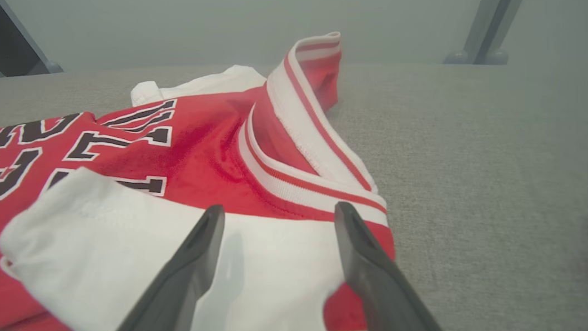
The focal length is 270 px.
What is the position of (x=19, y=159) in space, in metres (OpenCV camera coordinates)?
(-0.174, -0.004, 0.158)

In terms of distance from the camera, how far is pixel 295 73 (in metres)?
0.165

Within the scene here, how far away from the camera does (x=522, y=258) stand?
0.466 ft

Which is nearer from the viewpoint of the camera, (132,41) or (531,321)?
(531,321)

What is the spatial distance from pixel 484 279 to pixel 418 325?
10.1cm

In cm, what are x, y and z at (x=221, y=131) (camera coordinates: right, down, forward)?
(-4.7, -2.2, 17.6)

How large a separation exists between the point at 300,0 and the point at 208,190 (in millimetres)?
456

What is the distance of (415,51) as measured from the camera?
542 mm

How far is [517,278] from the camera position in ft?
0.447

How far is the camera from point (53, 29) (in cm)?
58.6

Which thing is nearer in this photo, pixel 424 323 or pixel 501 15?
pixel 424 323

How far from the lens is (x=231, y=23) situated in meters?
0.533

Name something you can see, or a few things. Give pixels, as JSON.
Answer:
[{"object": "folded white sleeve", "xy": [142, 255]}, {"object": "striped collar", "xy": [310, 132]}]

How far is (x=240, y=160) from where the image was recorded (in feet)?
0.543

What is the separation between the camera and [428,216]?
0.160 meters

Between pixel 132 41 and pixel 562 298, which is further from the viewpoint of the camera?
pixel 132 41

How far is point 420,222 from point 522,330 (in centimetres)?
6.2

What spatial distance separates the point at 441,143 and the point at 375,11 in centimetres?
39.1
